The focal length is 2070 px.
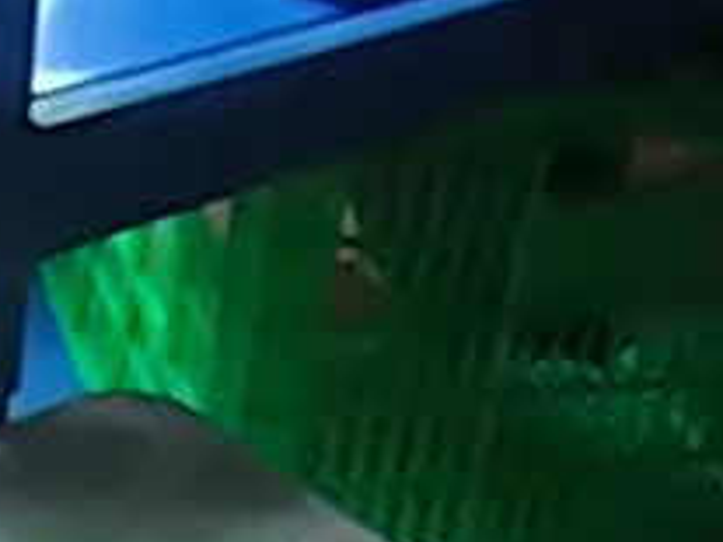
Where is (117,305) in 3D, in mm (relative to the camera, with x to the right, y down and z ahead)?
(-166, 24, 1399)

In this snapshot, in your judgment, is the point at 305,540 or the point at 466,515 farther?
the point at 466,515

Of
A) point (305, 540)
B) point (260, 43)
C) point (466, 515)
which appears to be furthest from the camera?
point (466, 515)

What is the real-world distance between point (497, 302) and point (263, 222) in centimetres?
17.6

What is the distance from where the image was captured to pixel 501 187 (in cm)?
111.8

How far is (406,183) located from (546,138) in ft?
0.254

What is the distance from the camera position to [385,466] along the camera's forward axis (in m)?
1.187

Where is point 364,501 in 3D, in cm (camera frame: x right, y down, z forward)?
(0.2, 13.1, 118.2)

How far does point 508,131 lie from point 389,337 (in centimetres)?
15.9

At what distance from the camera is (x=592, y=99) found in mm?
1089

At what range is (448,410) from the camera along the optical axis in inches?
47.72

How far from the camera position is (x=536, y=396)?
1.281 meters

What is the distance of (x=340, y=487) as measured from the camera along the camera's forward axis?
1.183 meters

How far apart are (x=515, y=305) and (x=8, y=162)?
0.506 metres

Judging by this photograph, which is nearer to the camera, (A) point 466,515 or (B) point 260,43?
(B) point 260,43

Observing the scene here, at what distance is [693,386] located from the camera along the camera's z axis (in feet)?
4.599

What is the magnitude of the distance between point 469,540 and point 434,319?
148 mm

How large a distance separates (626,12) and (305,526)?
0.388 metres

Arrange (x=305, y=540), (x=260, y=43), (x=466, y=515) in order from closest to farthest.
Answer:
(x=305, y=540) < (x=260, y=43) < (x=466, y=515)

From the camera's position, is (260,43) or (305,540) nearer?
(305,540)

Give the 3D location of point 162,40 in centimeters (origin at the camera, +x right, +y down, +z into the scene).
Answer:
(-8.1, -9.4, 83.7)

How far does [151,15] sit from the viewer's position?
0.853 meters

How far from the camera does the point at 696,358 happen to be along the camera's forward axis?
1388mm
